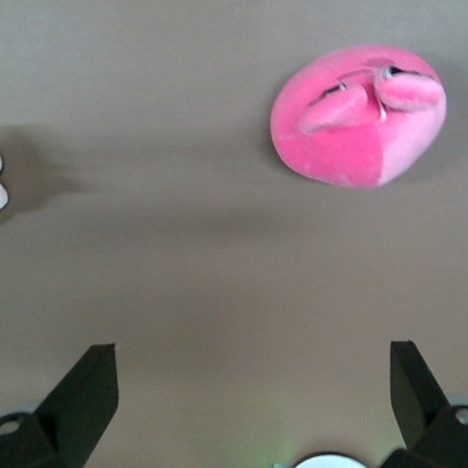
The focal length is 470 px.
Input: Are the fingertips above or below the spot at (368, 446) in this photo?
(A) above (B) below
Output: A
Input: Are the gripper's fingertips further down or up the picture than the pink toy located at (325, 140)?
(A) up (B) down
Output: B
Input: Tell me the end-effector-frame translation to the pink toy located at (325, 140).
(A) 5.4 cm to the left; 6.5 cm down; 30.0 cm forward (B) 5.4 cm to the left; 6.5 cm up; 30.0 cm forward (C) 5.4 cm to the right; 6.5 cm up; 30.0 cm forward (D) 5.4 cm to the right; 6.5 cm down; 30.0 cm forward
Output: C
